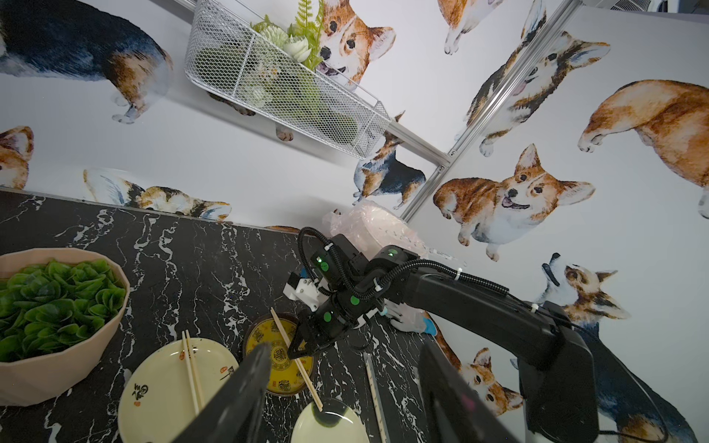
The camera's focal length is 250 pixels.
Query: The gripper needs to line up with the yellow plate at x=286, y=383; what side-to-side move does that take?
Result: About 10.6 cm to the left, I think.
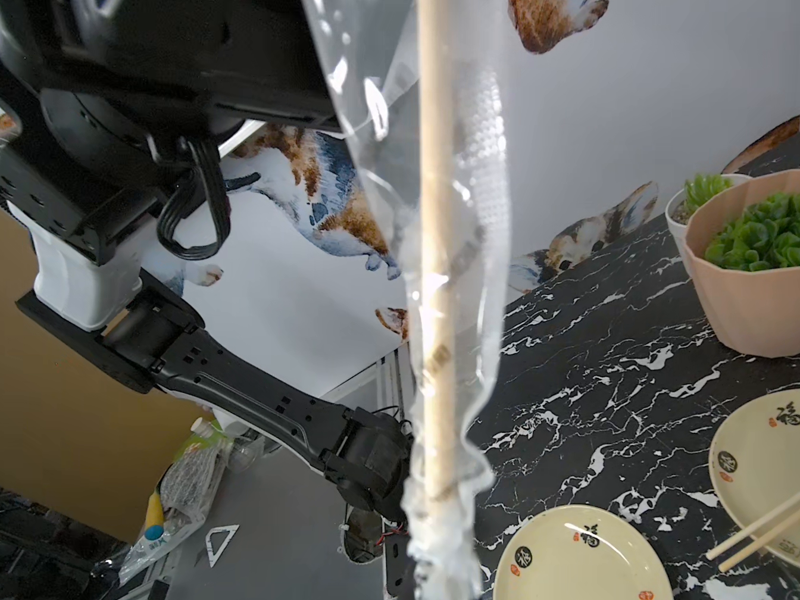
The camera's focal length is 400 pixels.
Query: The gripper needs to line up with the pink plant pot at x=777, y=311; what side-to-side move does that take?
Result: About 28.3 cm to the right, I think.
